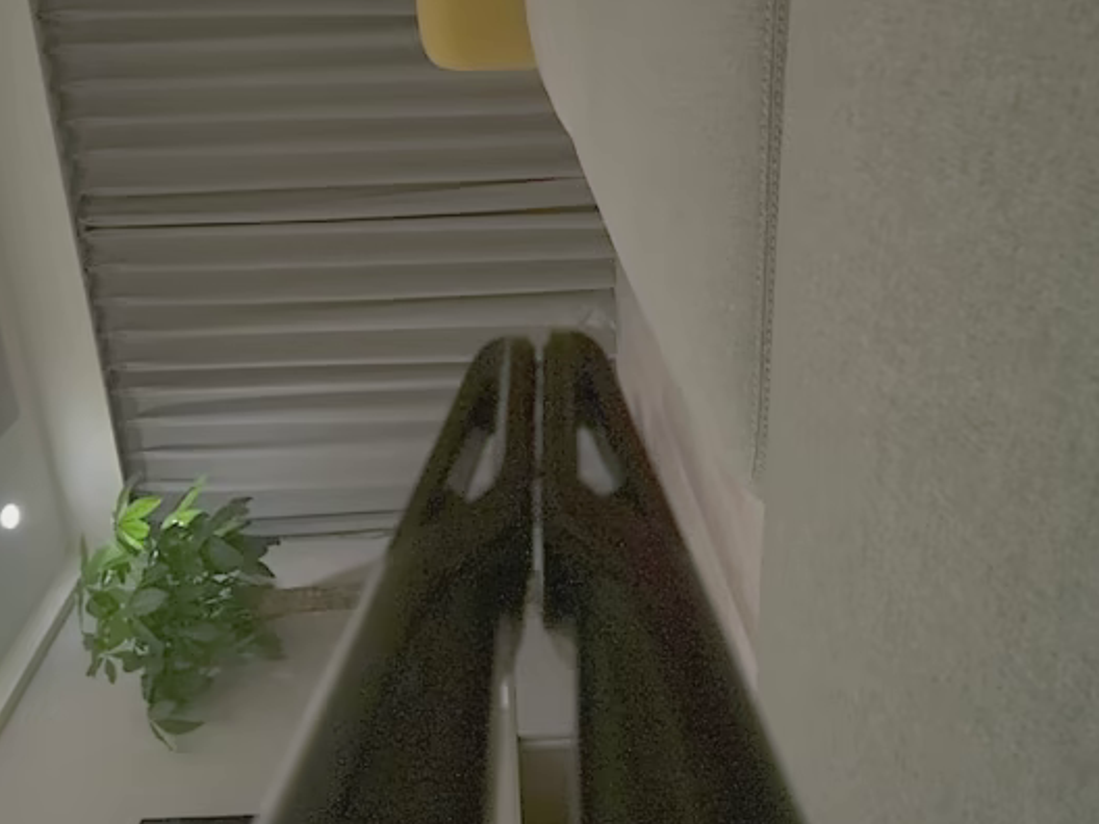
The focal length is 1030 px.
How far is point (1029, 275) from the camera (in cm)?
20.7
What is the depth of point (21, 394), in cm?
396.0
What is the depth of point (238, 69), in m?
3.72
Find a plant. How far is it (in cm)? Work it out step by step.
Location: (169, 585)
Endpoints: (92, 671), (251, 533)
Apparent span = sqrt((251 - 92)**2 + (671 - 533)**2) = 211 px
True span ~ 70.5 cm
Distance from the camera = focal length * true span / apparent span = 1030 * 70.5 / 211 = 344.1 cm
